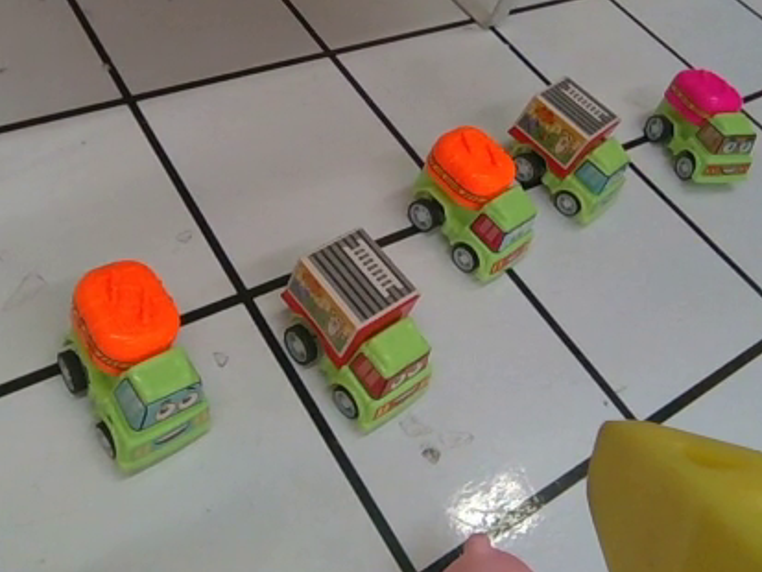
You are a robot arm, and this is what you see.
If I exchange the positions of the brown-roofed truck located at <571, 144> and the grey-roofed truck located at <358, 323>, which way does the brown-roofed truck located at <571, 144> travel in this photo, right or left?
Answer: left
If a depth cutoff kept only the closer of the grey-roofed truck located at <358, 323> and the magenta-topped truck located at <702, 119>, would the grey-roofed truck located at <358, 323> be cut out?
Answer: no
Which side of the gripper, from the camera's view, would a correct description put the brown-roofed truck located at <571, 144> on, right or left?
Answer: right
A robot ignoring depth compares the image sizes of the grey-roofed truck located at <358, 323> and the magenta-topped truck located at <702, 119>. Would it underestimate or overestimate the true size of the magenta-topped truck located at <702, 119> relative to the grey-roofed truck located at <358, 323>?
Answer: underestimate
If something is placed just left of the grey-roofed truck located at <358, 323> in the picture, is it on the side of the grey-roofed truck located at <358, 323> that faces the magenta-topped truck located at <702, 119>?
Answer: no
